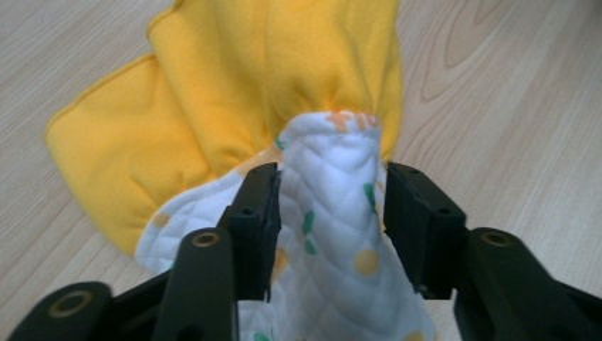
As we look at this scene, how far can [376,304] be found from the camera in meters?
0.083

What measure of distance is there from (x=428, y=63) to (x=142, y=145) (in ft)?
0.539

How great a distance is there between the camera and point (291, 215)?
0.298 feet

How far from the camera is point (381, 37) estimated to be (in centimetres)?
10.6

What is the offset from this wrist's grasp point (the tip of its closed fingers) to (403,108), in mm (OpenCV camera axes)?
(50, -43, 64)

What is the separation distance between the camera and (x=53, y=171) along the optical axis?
16.5cm

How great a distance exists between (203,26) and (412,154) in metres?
0.122

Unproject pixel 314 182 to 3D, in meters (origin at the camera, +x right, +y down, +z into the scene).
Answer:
(0.003, 0.003, 0.076)

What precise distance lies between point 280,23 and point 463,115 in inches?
5.14

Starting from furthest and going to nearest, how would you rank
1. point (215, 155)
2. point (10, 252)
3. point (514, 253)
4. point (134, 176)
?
1. point (10, 252)
2. point (134, 176)
3. point (215, 155)
4. point (514, 253)

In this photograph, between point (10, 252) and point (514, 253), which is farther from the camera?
point (10, 252)

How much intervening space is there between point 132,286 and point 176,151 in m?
0.074

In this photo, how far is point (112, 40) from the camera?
0.605 feet

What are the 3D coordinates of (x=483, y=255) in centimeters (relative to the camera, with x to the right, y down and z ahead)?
(3.6, 1.7, 6.1)

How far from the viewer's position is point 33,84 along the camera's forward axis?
17.7cm

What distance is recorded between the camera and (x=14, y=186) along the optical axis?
0.532 ft

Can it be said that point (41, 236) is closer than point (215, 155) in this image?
No

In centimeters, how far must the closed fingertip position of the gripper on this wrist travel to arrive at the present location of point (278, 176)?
2.6

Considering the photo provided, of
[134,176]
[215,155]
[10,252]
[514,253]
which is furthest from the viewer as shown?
[10,252]

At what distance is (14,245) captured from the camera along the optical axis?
155 millimetres

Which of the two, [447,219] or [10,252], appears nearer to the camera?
[447,219]

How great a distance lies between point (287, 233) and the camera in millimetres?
94

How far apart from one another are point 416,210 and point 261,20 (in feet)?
0.258

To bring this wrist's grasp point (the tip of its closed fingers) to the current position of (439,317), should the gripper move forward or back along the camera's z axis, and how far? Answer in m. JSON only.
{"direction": "forward", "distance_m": 0.036}

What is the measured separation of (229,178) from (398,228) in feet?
0.200

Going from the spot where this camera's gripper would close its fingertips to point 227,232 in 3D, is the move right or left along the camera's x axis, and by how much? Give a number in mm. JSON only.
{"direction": "left", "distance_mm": 26}

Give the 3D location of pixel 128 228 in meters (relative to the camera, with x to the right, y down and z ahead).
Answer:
(-0.068, 0.023, 0.121)
